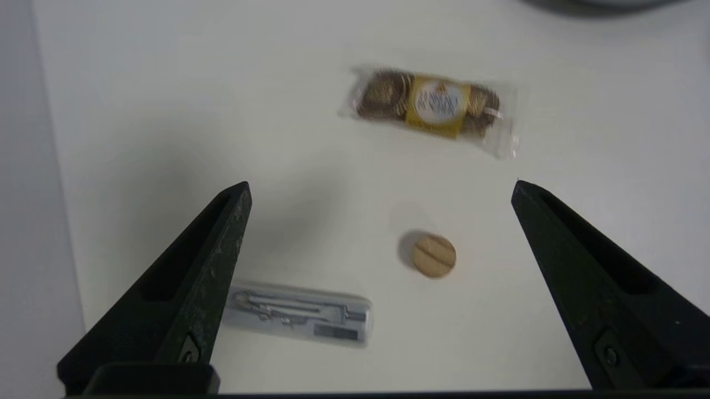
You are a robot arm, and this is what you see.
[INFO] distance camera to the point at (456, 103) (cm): 26.4
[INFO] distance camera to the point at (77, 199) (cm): 33.5
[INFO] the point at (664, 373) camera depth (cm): 6.3
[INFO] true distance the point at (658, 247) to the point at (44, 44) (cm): 57.5
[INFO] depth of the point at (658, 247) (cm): 26.4
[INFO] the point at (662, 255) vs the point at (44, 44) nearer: point at (662, 255)
